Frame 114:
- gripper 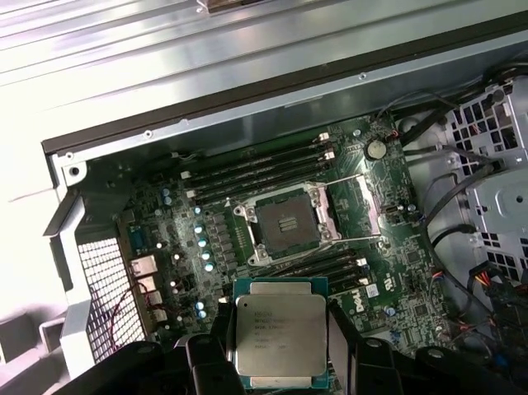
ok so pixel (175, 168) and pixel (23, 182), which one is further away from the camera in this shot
The more distant is pixel (175, 168).
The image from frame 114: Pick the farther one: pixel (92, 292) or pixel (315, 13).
Pixel (315, 13) sits farther back.
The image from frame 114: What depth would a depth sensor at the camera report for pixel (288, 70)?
37.5 centimeters or so.
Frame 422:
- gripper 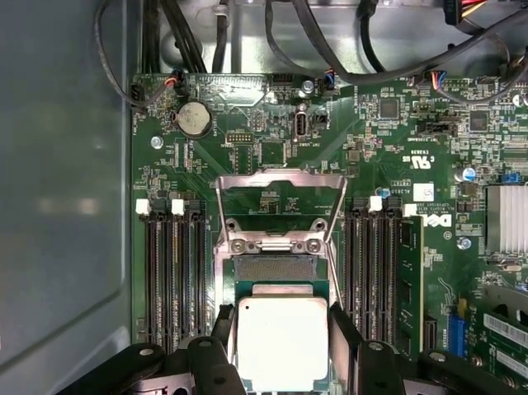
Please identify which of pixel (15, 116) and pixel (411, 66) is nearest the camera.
Pixel (15, 116) is nearer the lens.
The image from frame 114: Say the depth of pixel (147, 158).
Maybe 28.2 centimeters.
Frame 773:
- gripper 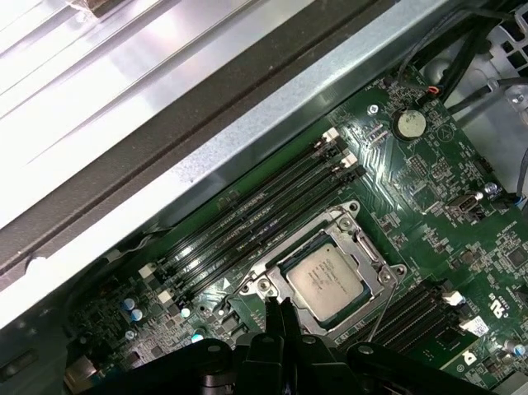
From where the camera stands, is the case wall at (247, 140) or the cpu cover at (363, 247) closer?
the case wall
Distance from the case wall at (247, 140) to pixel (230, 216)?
Roughly 15.0 centimeters.
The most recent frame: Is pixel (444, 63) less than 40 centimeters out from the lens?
Yes.
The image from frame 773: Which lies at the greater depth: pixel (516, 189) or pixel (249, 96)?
Pixel (516, 189) sits farther back.
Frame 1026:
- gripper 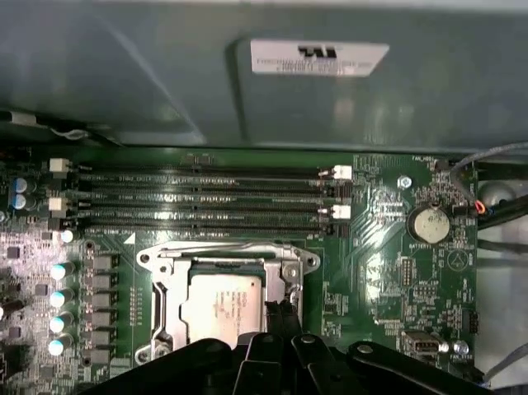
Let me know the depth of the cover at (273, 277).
Close to 17.7 centimeters.
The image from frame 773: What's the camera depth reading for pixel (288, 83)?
7.7 centimeters.
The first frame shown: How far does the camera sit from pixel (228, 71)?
That's 37.5 centimeters.
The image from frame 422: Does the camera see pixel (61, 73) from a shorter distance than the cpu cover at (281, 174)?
Yes.
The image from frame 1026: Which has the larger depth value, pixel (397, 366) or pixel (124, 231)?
My answer is pixel (124, 231).
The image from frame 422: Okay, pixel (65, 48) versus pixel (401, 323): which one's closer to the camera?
Pixel (65, 48) is nearer.
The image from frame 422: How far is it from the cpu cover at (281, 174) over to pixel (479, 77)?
Around 14.4 centimeters, point to point.
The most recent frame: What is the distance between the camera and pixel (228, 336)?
About 17.7 centimeters.
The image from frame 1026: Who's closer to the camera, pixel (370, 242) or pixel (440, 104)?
That would be pixel (440, 104).
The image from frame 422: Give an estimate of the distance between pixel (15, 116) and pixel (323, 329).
Somewhere around 14.2 centimeters.
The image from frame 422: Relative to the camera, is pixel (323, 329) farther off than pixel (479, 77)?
No.
